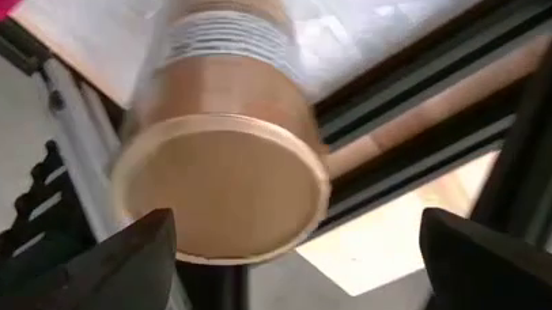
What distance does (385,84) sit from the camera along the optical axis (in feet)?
0.711

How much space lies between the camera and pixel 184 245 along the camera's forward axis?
138mm

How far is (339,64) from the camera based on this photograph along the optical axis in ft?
0.742

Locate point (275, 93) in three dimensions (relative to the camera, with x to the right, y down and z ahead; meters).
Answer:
(0.000, -0.017, 0.120)

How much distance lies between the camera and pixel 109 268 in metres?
0.071

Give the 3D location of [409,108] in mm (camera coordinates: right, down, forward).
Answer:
(67, -24, 224)

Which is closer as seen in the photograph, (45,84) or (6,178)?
(45,84)

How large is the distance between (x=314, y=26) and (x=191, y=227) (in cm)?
12.3

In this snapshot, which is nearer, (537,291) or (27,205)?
(537,291)

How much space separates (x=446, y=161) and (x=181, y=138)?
7.22 inches

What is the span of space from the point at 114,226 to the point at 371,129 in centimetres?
13.5

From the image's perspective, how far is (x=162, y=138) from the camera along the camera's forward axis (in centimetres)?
11.0

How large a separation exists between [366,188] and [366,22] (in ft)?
0.323

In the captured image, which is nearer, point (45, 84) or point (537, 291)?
point (537, 291)

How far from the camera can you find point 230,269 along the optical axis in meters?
0.211

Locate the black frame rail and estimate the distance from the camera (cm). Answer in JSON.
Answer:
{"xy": [457, 67], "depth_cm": 21.1}

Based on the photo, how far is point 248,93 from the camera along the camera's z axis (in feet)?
0.378

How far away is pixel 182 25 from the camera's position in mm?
140

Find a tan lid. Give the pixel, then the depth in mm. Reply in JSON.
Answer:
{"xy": [219, 182], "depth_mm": 121}
